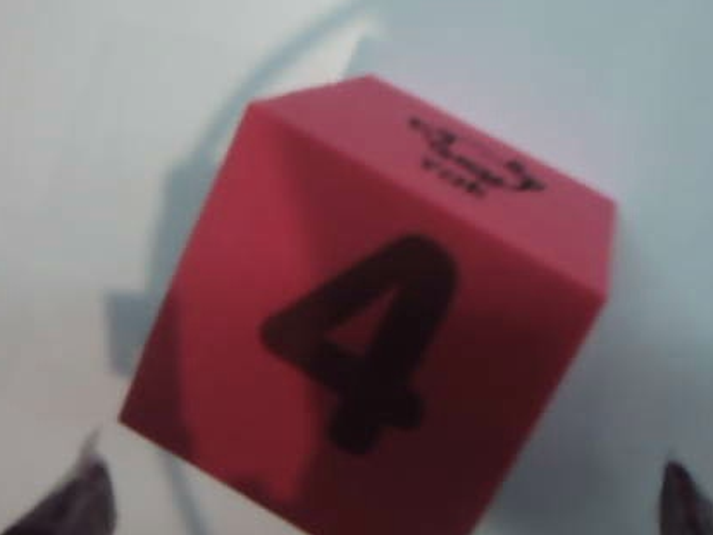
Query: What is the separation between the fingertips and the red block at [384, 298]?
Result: 2.2 centimetres
